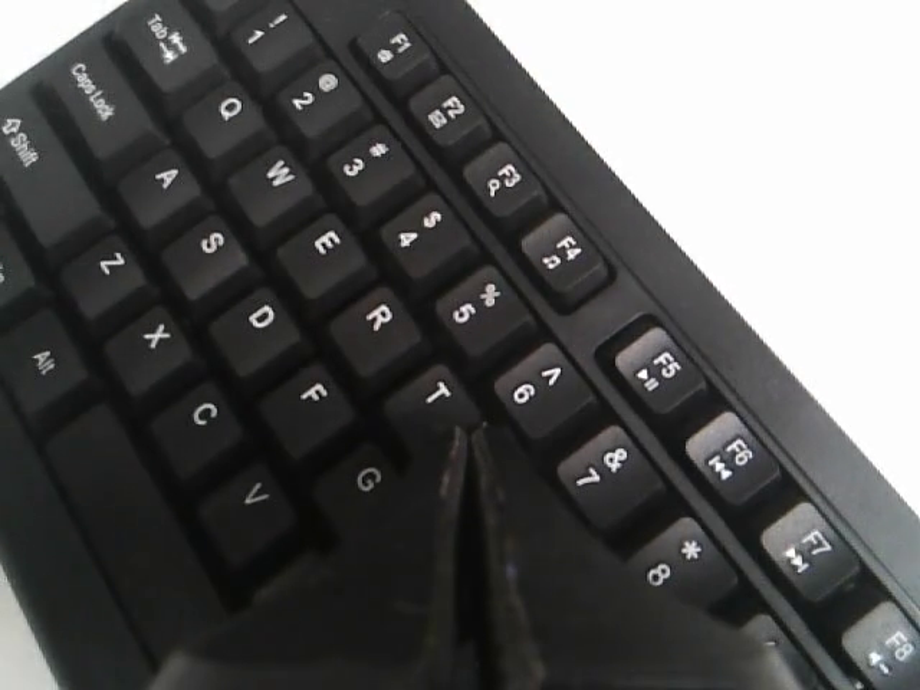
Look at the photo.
the keyboard at <305, 245> offset from gripper (L/R): left 32mm
forward distance from the jaw tips along the gripper's axis to the keyboard at <305, 245>: 39mm
EE-frame vertical error the keyboard at <305, 245>: up 37mm
